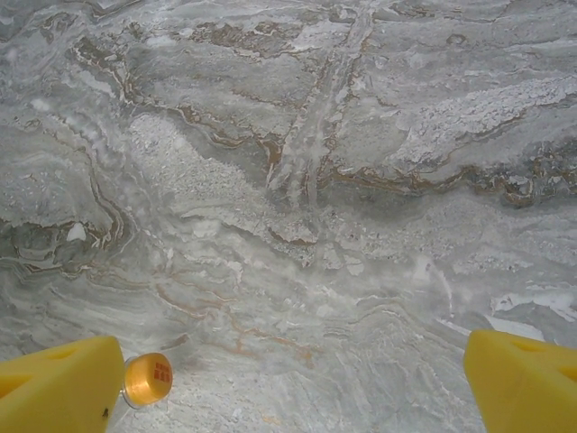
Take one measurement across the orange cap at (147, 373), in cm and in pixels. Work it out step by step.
Real size ≈ 3.0 cm
Edge pixels: (147, 354), (147, 404)
Apparent size = 404 - 354 = 50 px
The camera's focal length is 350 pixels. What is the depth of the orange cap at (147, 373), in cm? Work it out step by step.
Distance from the camera = focal length · real size / apparent size = 350 · 3.0 / 50 = 21.0 cm
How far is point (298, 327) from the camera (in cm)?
25.0
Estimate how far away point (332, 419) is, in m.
0.23
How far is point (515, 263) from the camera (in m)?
0.23
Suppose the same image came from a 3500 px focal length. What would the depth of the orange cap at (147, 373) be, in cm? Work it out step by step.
Distance from the camera = focal length · real size / apparent size = 3500 · 3.0 / 50 = 210.0 cm
